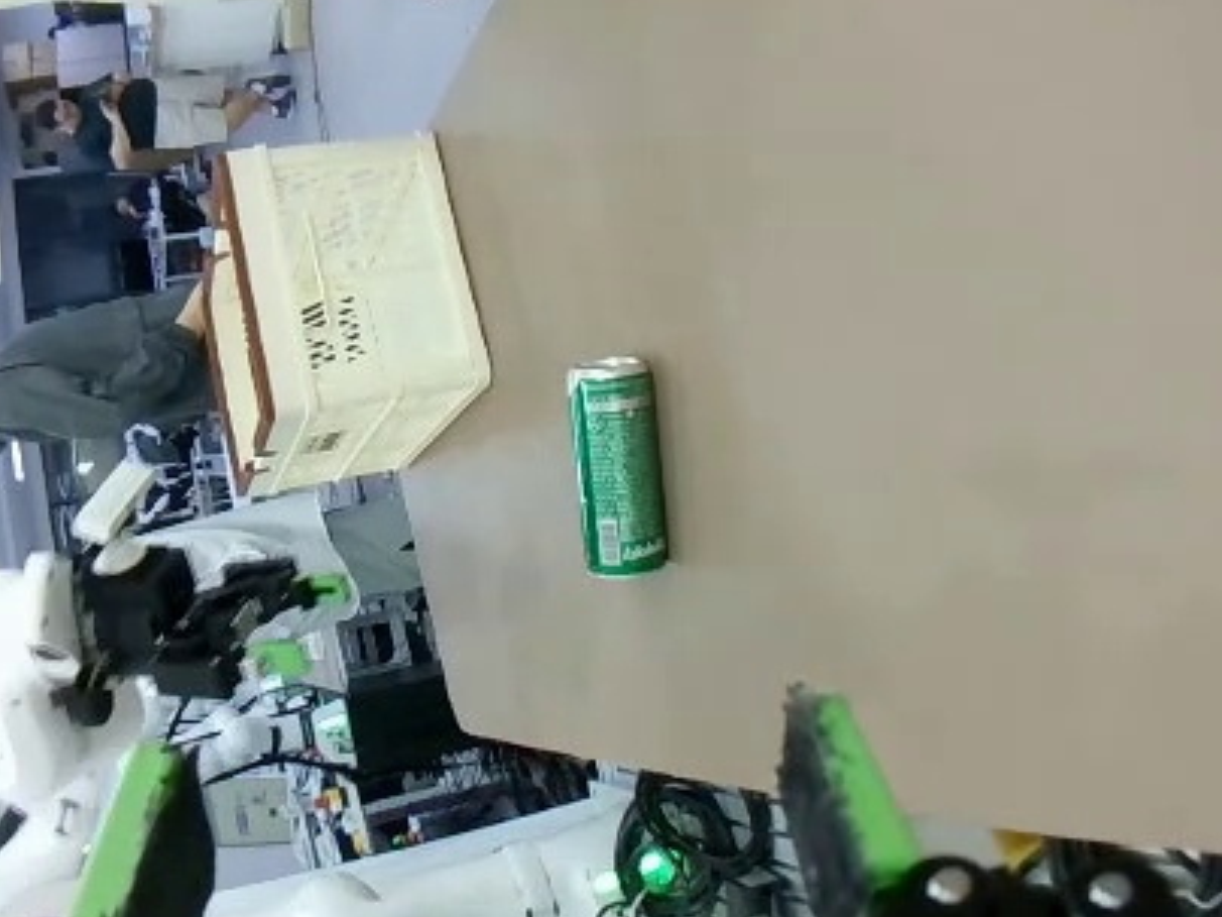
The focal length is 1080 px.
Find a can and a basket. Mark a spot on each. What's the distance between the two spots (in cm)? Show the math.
Can: pixel (612, 391), depth ≈ 66.8 cm
Basket: pixel (349, 358), depth ≈ 91.5 cm
Gap across the image ≈ 20.5 cm
Depth gap = 91.5 - 66.8 = 24.7 cm
Total distance = sqrt(gap across the image^2 + depth gap^2) = sqrt(20.5^2 + 24.7^2) = 32.1 cm
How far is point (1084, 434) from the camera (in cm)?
36.1
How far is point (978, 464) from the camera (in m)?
0.42
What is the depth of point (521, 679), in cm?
101.2
